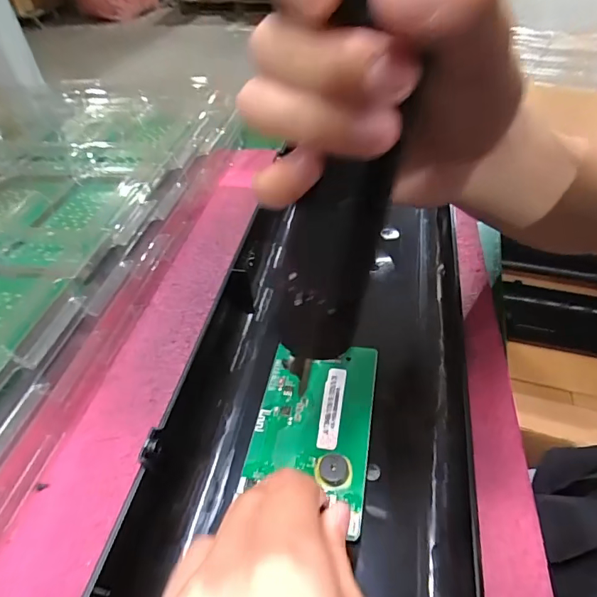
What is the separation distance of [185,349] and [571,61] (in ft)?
4.386

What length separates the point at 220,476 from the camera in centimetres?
22.7

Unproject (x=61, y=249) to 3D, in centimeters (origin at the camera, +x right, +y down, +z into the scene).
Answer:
(-16.1, -3.3, 30.4)

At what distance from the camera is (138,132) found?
427 millimetres

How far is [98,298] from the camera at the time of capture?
0.917 feet

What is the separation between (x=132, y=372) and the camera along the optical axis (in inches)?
10.96

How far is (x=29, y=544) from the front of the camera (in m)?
0.212

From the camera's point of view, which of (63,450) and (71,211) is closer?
(63,450)

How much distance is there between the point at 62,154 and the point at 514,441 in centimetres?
41.7

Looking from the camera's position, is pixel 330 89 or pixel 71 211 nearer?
pixel 330 89

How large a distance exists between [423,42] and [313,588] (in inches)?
5.64

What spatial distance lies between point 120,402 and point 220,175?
25.0cm

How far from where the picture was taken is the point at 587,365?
0.881m

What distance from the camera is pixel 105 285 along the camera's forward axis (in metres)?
0.284

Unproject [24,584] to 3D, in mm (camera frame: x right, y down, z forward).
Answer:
(-123, 128, 201)

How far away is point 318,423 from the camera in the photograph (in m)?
0.238

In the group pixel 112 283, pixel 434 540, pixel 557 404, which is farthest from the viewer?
pixel 557 404

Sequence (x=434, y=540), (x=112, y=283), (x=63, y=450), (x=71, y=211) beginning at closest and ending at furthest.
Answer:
(x=434, y=540) → (x=63, y=450) → (x=112, y=283) → (x=71, y=211)

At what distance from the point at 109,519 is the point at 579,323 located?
985 millimetres

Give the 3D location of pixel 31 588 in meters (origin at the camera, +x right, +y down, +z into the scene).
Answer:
(-0.119, 0.129, 0.199)

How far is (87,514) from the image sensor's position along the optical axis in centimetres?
22.1

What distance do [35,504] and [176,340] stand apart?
0.116 m

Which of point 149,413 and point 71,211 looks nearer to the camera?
point 149,413
